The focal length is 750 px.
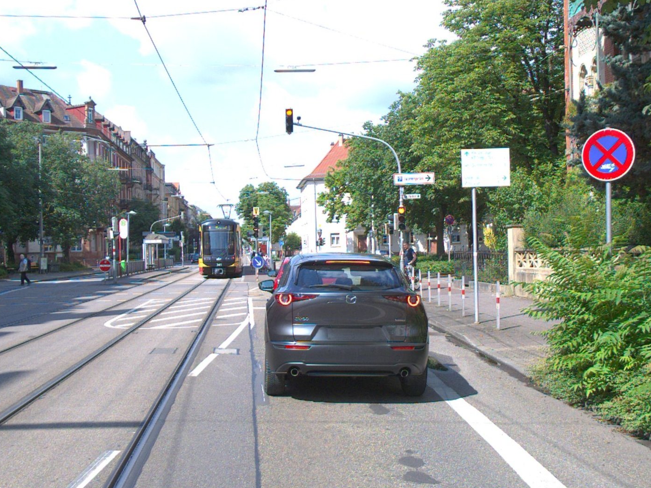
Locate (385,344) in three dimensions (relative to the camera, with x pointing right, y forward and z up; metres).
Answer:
(0.60, 7.58, -0.97)

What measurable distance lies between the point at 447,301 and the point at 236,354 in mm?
11507

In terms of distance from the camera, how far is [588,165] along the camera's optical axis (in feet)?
29.2

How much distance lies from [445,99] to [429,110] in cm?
145

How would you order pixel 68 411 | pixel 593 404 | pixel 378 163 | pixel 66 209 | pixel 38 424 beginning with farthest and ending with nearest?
pixel 66 209
pixel 378 163
pixel 593 404
pixel 68 411
pixel 38 424

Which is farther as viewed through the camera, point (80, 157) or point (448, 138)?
point (80, 157)

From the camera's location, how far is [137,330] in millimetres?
15322

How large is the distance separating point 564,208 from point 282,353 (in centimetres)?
1443

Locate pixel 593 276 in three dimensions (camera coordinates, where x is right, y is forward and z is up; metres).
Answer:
(2.54, 7.15, -0.29)

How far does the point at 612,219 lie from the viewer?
17698mm

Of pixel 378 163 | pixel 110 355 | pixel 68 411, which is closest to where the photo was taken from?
pixel 68 411

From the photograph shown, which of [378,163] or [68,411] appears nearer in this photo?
[68,411]

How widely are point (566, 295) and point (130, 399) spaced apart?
15.6 ft

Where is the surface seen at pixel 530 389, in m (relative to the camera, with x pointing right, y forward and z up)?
(2.47, 9.09, -1.68)

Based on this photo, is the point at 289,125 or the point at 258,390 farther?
the point at 289,125

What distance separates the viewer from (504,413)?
7550 mm

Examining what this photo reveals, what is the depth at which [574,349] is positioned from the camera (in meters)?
8.32

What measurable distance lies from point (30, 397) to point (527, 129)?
33349 mm

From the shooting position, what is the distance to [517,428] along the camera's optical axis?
6.86m

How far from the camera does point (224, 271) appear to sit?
4423cm

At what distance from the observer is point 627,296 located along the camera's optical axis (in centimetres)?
765

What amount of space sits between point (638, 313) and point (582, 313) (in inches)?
40.9

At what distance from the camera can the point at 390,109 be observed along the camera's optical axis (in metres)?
46.7
